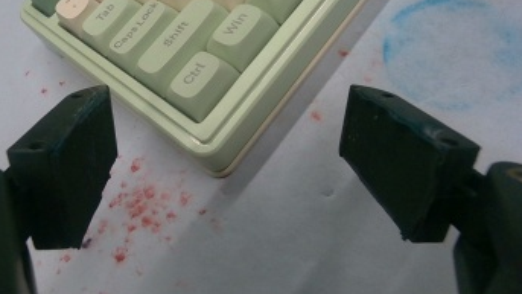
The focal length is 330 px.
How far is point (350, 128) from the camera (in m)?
0.097
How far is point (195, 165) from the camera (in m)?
0.132
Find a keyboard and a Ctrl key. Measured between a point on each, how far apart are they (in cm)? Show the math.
Keyboard: at (198, 25), depth ≈ 12.1 cm
Ctrl key: at (203, 81), depth ≈ 11.1 cm
Difference in the image plane ≈ 2.2 cm
Depth difference = 12.1 - 11.1 = 1.0 cm
Total distance = √(difference in the image plane² + depth difference²) = √(2.2² + 1.0²) = 2.4 cm
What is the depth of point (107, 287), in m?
0.123
